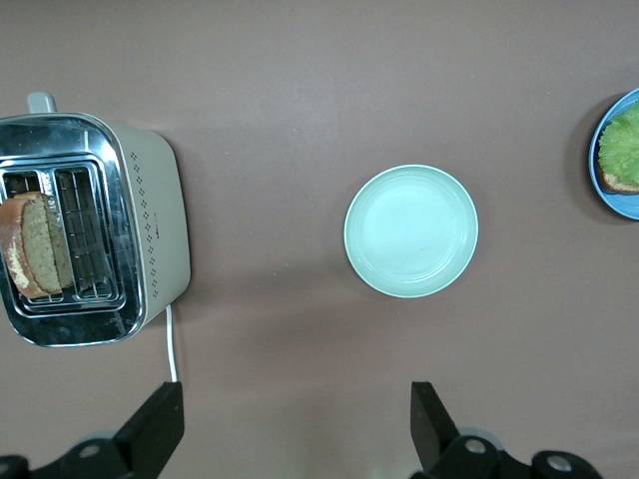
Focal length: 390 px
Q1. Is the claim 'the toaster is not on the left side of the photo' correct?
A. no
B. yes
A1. A. no

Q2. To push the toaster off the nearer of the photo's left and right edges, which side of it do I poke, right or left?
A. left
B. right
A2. B. right

